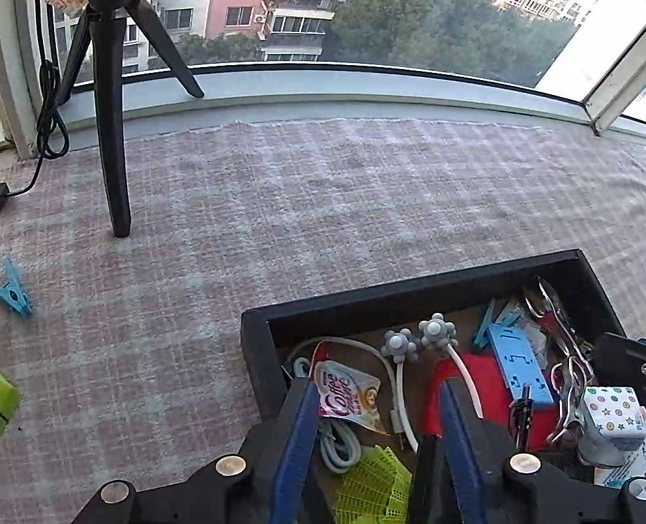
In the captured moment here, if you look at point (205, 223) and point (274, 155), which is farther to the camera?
point (274, 155)

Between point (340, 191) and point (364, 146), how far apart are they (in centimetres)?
7.2

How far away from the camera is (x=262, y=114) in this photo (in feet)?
1.279

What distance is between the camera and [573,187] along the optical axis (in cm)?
48.1

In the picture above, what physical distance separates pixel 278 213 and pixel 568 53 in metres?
0.552

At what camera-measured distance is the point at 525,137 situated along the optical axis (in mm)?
512

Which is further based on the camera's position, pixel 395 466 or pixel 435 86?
pixel 435 86

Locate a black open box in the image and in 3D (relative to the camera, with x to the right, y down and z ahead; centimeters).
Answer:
(420,289), at (6.5, 1.9, 26.4)

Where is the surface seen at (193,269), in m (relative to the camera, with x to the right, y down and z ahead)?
(-0.096, 0.004, 0.285)

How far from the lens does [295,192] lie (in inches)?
13.59

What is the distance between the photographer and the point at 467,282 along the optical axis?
11.15 inches

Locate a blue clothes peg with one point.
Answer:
(11, 289)

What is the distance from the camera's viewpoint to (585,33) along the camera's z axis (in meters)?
0.462

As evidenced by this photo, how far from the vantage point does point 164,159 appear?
1.089 feet

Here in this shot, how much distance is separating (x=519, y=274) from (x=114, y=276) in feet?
1.043

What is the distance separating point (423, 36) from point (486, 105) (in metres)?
0.151

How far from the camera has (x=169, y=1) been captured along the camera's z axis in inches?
11.77

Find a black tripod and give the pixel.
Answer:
[113, 103]

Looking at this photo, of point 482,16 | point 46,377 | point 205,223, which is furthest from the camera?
point 482,16

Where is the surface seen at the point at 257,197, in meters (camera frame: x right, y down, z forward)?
(-0.056, -0.054, 0.333)
